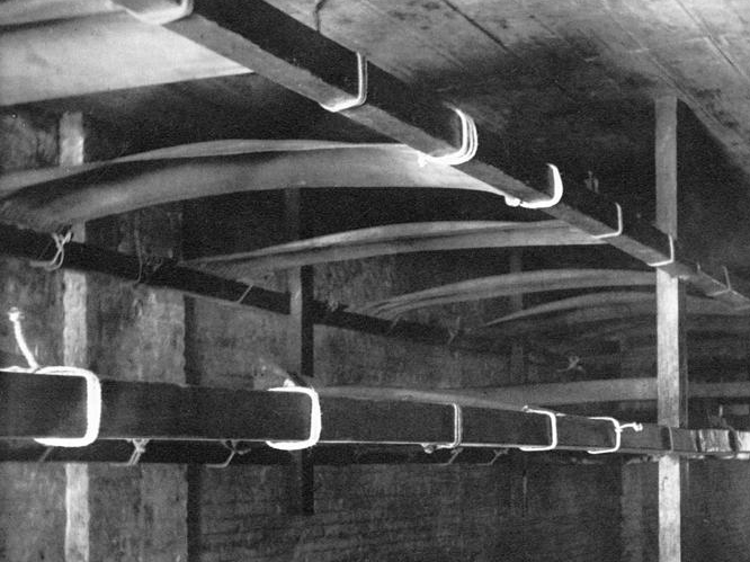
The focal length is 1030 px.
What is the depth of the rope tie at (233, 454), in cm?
324.7
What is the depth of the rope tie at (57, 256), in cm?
329.9
